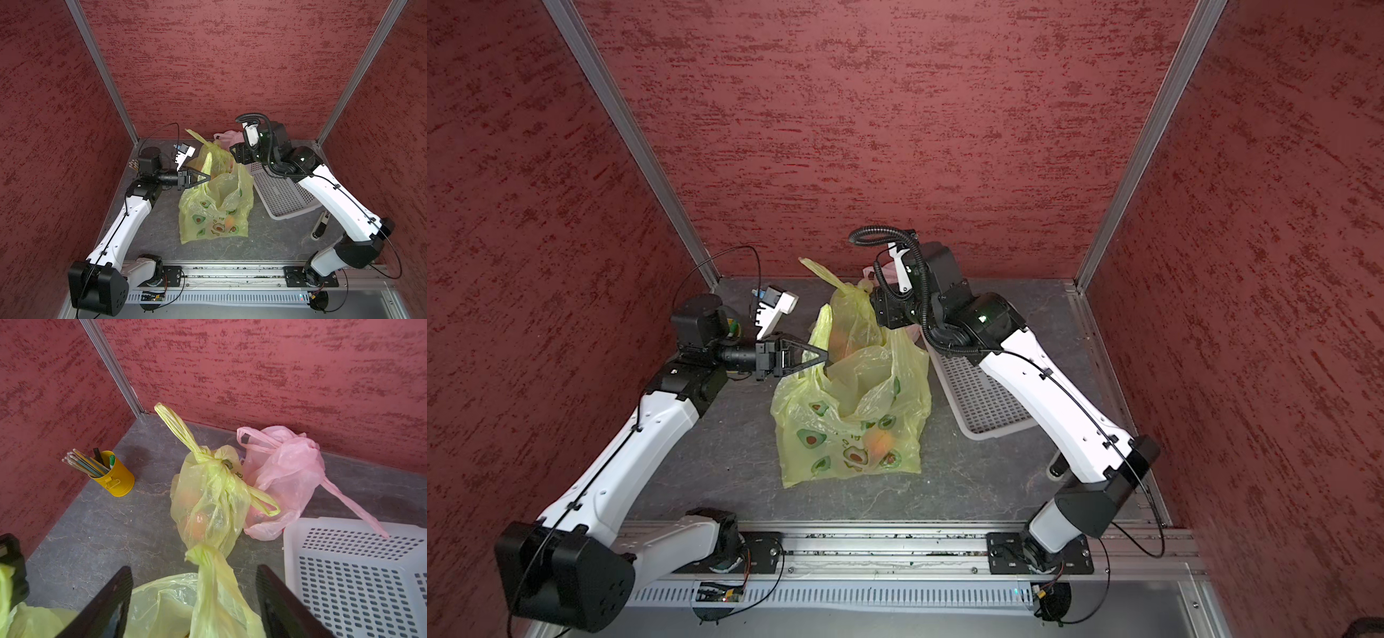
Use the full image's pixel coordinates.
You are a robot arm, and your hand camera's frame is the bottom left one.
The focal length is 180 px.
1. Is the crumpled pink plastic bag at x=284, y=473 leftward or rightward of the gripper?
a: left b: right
b: right
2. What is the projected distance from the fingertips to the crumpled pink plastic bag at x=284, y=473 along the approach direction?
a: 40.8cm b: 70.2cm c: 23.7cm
c: 23.7cm
